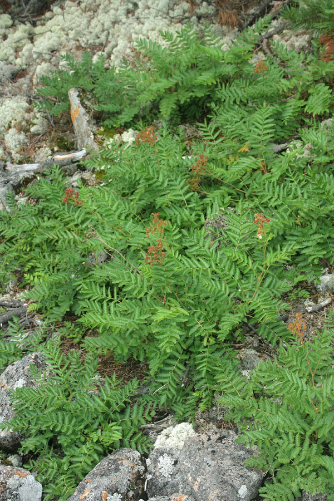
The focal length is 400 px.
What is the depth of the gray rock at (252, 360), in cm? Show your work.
Edge pixels: (236, 357), (269, 357)
Real size ≈ 26.5 cm
Size in the image = 269 - 236 = 33 px
Distance = focal length · real size / size in the image = 400 · 26.5 / 33 = 321.2 cm
